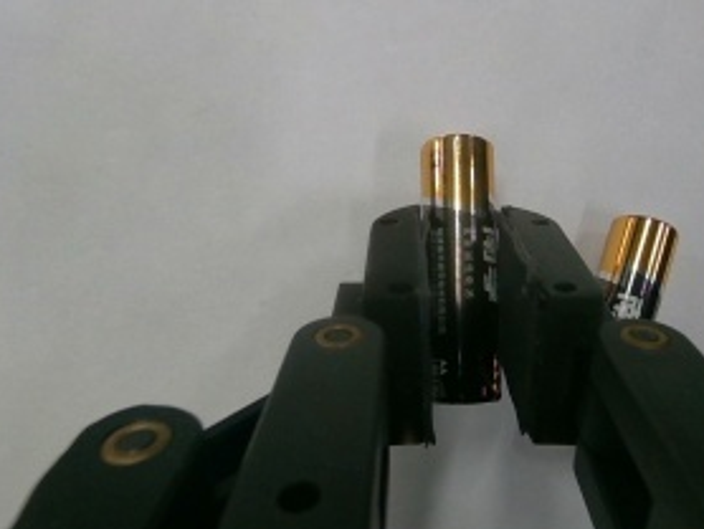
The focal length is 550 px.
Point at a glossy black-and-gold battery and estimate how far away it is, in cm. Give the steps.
Position in the image: (457, 155)
Edges: (455, 134), (470, 400)
Apparent span = sqrt((470 - 455)**2 + (400 - 134)**2) = 266 px
True span ~ 5.2 cm
Depth = focal length * true span / apparent span = 550 * 5.2 / 266 = 10.8 cm
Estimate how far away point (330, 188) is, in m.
0.122
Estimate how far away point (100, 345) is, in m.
0.115
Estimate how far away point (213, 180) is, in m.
0.121
